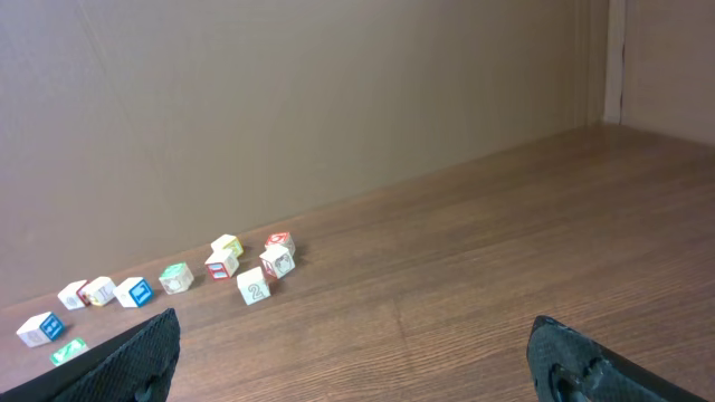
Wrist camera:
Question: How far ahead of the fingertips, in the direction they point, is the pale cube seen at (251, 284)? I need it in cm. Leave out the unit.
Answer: 27.8

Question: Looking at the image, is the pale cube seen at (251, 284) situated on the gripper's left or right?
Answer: left

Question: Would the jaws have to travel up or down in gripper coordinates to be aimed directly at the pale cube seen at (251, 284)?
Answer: down

